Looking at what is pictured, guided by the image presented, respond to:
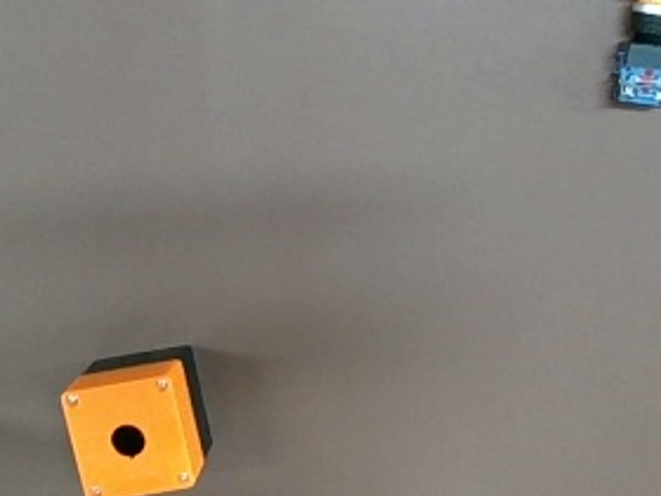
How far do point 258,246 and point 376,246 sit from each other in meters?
0.081

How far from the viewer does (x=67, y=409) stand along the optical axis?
60.6cm

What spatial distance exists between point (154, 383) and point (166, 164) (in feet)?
0.478

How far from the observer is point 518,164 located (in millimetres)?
610

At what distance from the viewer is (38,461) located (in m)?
0.682

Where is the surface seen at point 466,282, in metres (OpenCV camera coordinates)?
(0.095, 0.024, 0.631)

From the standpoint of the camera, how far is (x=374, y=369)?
649mm

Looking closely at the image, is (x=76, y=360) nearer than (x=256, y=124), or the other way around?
(x=256, y=124)

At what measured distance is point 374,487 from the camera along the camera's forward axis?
0.669 meters

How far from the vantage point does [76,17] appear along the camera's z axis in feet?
2.012

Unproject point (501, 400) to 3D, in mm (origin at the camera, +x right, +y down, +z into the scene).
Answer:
(123, 108, 647)

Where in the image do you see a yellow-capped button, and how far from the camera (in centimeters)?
(650, 48), 56.1 centimeters

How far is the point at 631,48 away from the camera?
563 millimetres

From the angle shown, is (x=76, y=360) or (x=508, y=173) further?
(x=76, y=360)

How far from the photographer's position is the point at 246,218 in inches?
24.94

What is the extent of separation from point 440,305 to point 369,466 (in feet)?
0.424

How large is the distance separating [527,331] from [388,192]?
0.139 metres
